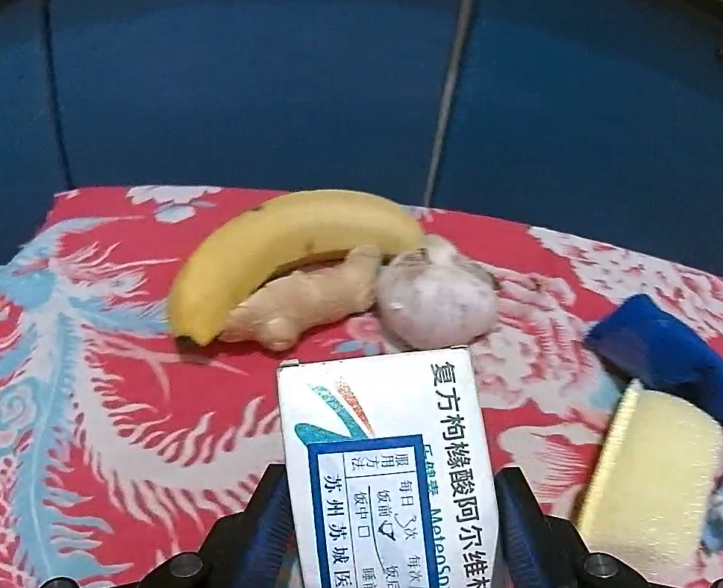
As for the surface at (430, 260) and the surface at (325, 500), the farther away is the surface at (430, 260).
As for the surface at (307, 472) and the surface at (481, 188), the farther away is the surface at (481, 188).
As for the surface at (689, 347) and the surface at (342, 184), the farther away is the surface at (342, 184).
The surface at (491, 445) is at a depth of 16.9 centimetres.
